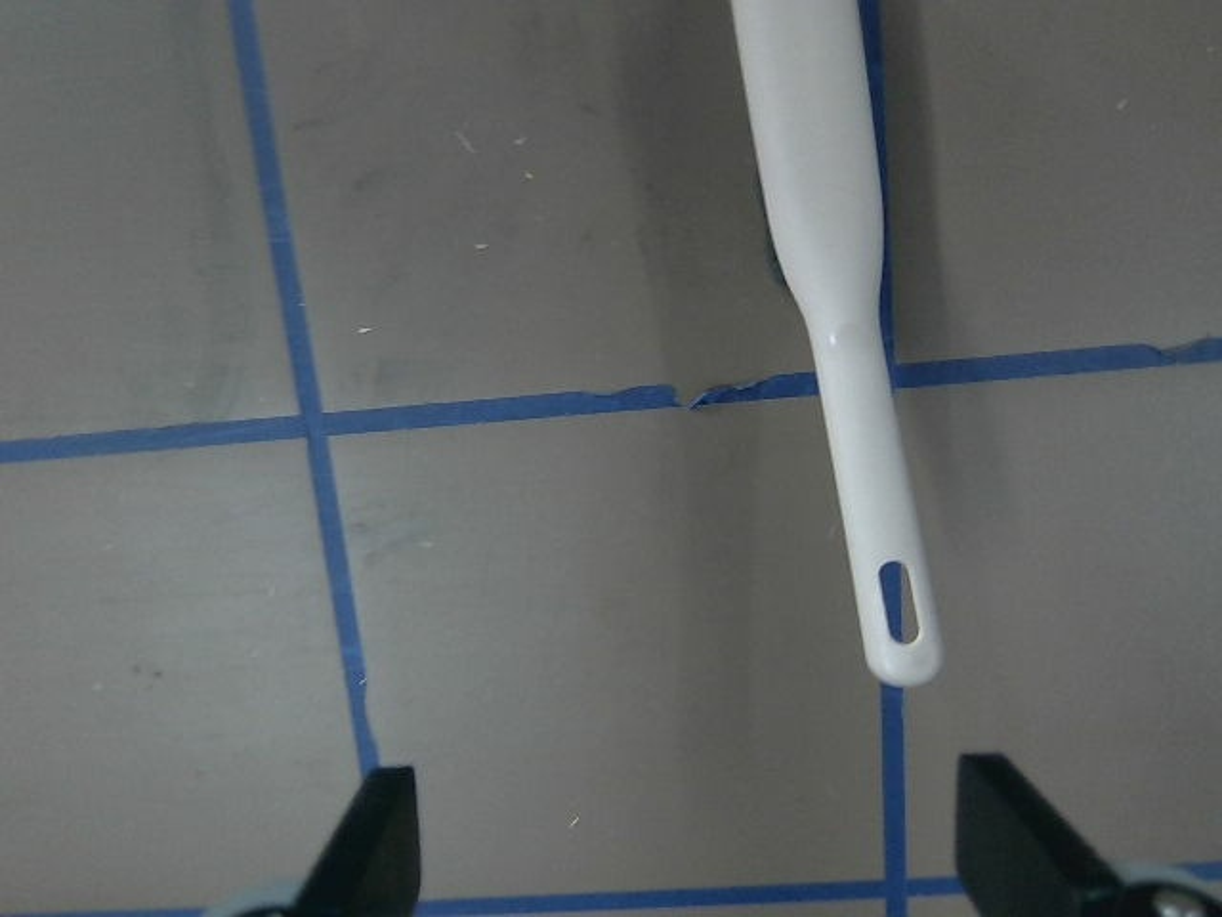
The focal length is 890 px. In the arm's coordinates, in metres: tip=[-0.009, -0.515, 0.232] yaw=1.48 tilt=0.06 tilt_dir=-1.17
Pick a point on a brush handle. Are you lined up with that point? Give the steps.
Brush handle: at (799, 46)
Spot straight below the gripper: (673, 529)
Gap right in the picture ≈ 0.044 m
Gap up in the picture ≈ 0.173 m
Picture right, in the arm's axes = (cos(yaw), sin(yaw)) = (cos(1.48), sin(1.48)) = (0.091, 0.996)
Picture up, in the arm's axes = (-sin(yaw), cos(yaw)) = (-0.996, 0.091)
Move = gap right * picture right + gap up * picture up = 0.044 * (0.091, 0.996) + 0.173 * (-0.996, 0.091) = (-0.168, 0.060) m
New position = tip + move = (-0.009, -0.515) + (-0.168, 0.060) = (-0.177, -0.455) m
Distance to move = sqrt((-0.168)^2 + 0.060^2) = 0.178 m
Lined up (within 0.02 m)? 0.178 >= 0.02, so no
